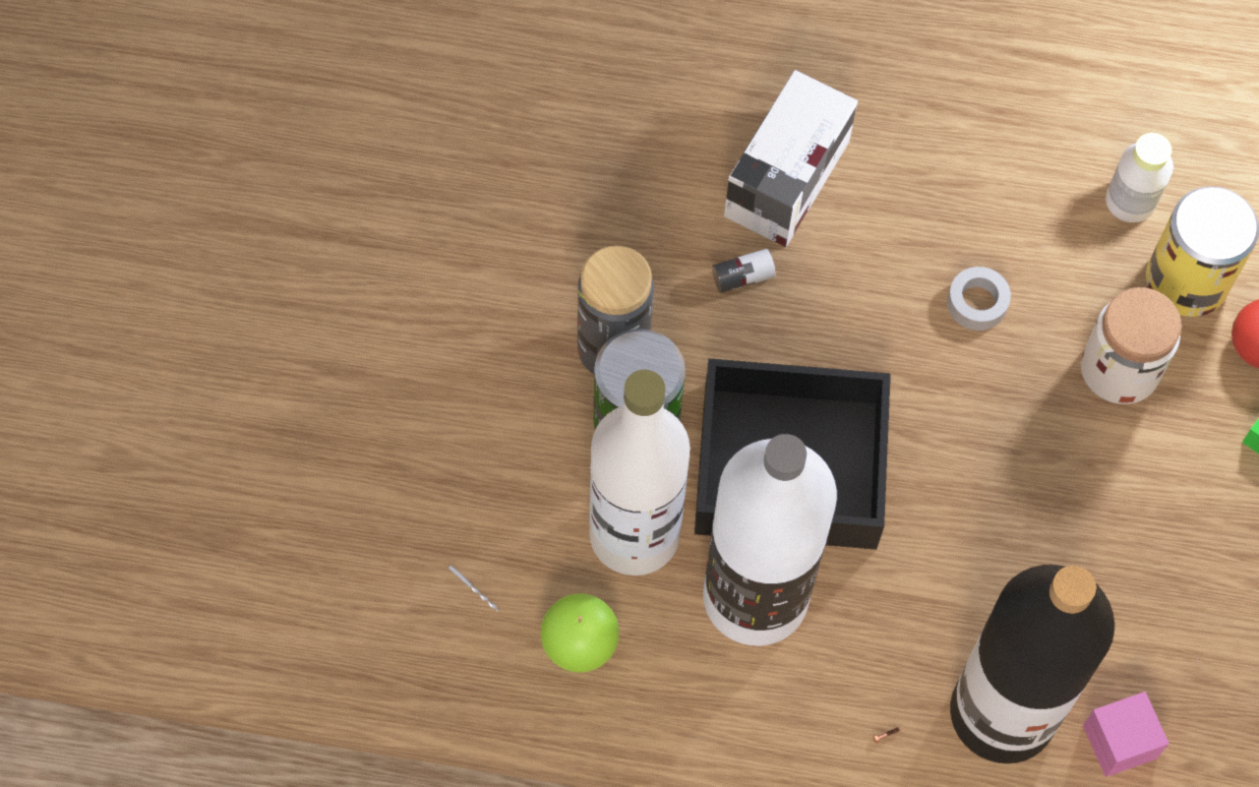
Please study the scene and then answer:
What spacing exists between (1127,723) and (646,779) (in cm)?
38.6

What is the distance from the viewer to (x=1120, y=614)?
2068mm

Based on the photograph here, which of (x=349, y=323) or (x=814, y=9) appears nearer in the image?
(x=349, y=323)

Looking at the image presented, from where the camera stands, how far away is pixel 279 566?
81.42 inches

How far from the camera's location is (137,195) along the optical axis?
2.203 meters

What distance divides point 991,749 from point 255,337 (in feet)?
2.347

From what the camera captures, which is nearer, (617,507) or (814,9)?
(617,507)

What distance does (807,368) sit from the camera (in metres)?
2.091

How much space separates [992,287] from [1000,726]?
1.401 feet

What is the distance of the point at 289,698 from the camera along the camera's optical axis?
2.023 m

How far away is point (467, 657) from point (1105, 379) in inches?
23.08

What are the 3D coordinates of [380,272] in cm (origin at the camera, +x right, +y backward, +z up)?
(-21.8, -217.8, 10.5)

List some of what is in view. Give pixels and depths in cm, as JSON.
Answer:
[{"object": "jar", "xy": [1131, 345], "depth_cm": 205.7}]

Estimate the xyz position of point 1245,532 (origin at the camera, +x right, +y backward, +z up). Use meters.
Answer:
(0.519, -2.099, -0.117)

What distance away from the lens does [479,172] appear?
222.0 cm

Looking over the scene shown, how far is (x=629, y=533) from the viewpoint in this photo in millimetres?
1981

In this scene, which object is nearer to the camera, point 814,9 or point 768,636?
point 768,636

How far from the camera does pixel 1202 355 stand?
85.21 inches
